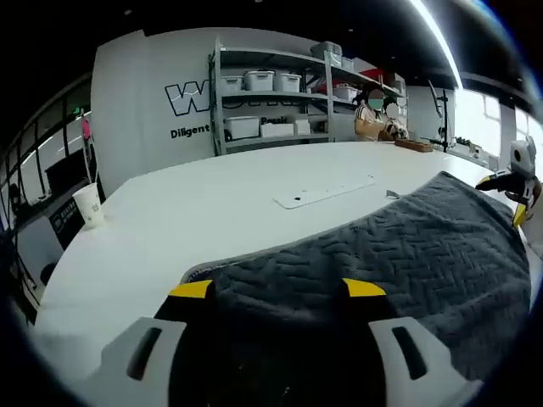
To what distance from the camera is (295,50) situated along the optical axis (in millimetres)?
2186

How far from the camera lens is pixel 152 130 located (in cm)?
177.2

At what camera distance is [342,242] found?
7.01 inches

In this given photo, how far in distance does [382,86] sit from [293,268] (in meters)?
3.996

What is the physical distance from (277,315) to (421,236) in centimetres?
19.3

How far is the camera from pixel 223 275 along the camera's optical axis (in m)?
0.143

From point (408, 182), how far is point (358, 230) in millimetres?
288

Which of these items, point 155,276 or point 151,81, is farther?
point 151,81

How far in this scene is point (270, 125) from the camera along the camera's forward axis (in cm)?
210.2

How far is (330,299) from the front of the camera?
116 mm

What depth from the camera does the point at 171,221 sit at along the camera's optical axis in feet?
0.825

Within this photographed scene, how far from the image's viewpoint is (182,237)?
0.210 meters

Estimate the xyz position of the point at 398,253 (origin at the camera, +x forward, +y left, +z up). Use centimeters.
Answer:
(14.9, -12.8, -5.2)

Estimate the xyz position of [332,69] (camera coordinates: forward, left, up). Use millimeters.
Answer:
(2104, -887, 2085)

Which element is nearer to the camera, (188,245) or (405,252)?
(405,252)

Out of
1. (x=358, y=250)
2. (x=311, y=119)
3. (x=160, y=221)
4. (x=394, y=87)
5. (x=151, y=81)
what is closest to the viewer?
(x=358, y=250)

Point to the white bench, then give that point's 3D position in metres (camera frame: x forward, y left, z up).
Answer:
(195,212), at (0.275, 0.130, -0.015)

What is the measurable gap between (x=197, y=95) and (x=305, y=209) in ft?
8.031
